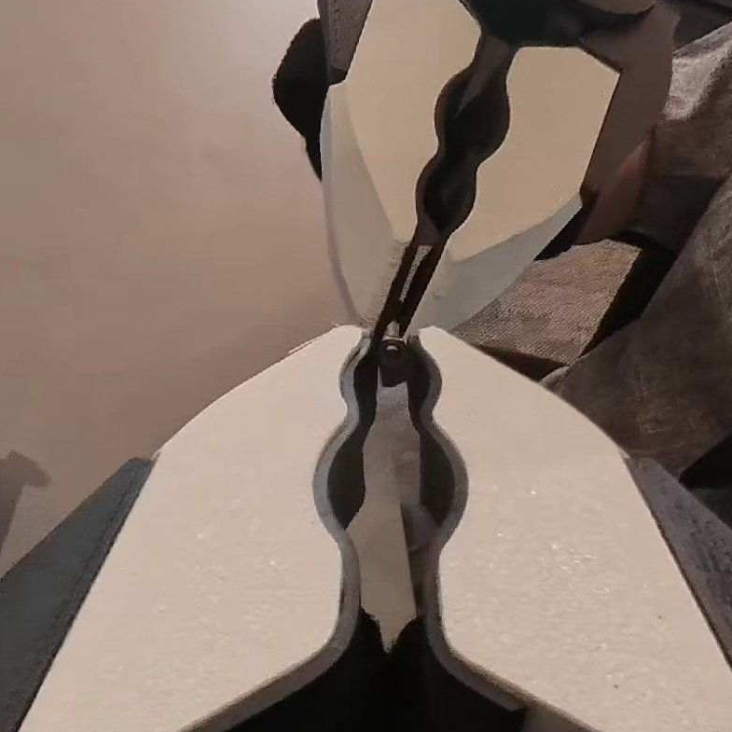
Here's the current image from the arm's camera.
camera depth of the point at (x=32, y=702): 0.067 meters.
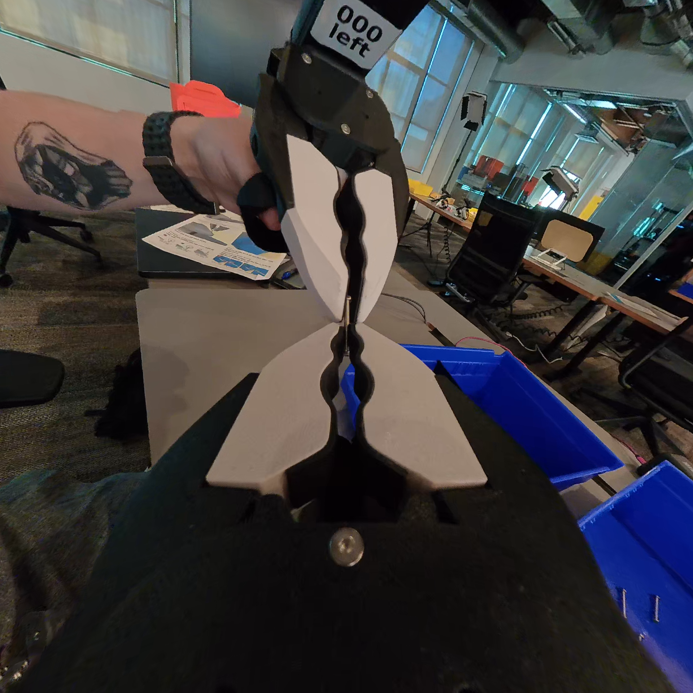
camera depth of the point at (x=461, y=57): 4.989 meters.
